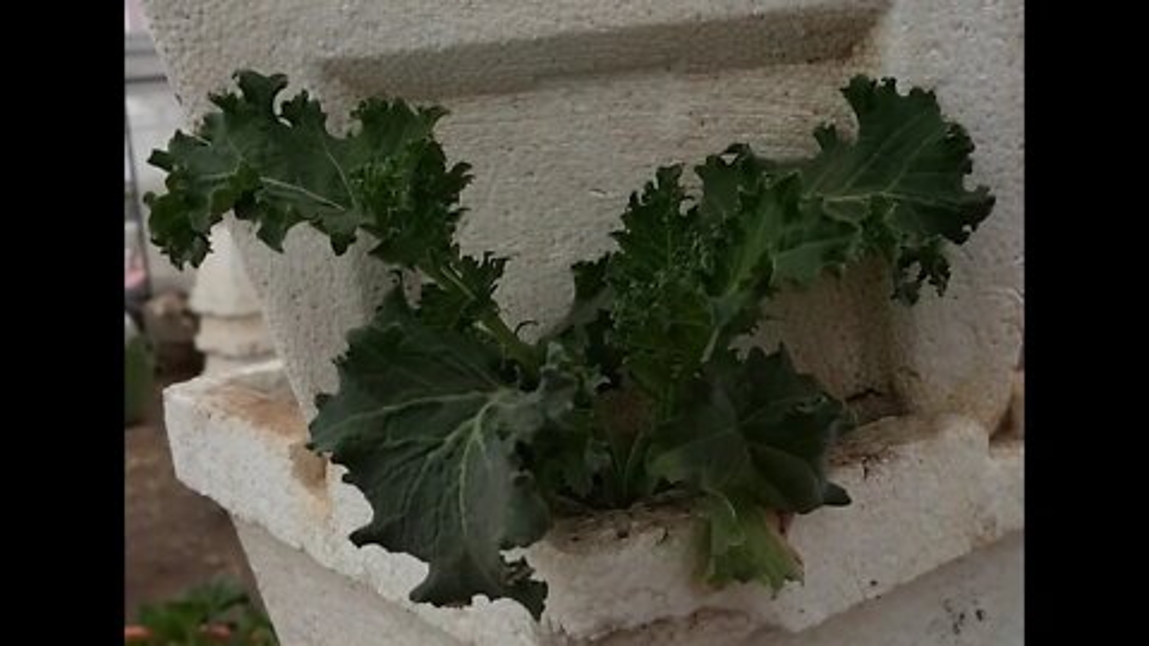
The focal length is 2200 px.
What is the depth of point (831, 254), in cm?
89.4
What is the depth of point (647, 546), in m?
0.918
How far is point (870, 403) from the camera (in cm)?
100.9
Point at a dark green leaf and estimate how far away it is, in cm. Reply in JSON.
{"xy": [441, 453], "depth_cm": 88.0}
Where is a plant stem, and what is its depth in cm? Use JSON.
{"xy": [484, 317], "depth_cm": 92.9}
